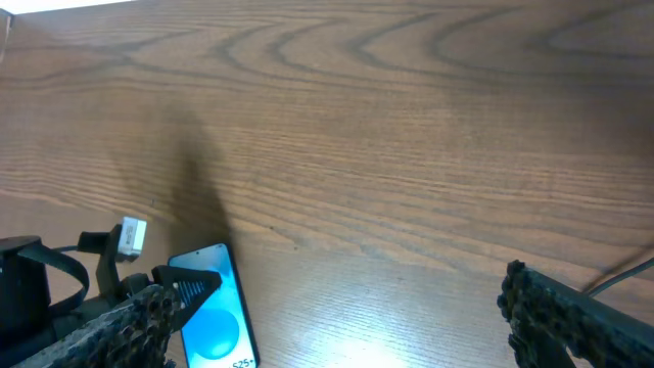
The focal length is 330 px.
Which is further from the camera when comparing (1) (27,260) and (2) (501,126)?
(2) (501,126)

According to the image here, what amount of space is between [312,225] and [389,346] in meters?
0.154

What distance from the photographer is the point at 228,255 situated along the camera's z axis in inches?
15.78

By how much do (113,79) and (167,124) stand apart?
148 mm

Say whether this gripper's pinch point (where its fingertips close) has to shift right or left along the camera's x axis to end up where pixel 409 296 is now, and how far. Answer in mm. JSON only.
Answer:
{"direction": "right", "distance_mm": 90}

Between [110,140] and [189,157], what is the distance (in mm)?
160

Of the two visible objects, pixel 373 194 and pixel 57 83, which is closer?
pixel 373 194

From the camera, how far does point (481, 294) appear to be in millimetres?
326

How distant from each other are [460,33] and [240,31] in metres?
0.292

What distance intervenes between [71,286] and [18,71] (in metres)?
0.435

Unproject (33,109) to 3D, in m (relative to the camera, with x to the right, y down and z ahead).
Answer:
(-0.525, -0.131, 0.593)

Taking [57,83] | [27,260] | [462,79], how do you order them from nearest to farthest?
1. [27,260]
2. [462,79]
3. [57,83]

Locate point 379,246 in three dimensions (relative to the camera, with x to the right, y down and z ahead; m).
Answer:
(0.061, 0.071, 0.364)

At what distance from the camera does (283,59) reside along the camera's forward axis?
0.438m

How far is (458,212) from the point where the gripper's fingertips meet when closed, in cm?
28.6

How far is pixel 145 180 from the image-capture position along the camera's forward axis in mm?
484

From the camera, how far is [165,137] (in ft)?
1.589

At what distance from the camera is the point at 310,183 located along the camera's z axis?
1.316ft

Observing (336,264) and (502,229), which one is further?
(336,264)

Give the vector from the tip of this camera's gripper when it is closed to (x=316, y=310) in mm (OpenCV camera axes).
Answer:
(-8, 110, 282)

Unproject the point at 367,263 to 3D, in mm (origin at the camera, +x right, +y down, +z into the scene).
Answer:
(48, 89, 366)

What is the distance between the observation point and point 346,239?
0.377 metres

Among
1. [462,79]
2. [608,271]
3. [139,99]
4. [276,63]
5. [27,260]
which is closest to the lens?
[27,260]

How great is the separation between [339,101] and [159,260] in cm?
32.4

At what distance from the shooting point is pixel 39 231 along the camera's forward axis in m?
0.541

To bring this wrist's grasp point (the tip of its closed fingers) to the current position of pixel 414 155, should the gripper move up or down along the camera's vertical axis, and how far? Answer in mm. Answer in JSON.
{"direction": "up", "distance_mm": 64}

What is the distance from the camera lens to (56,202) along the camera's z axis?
0.538 metres
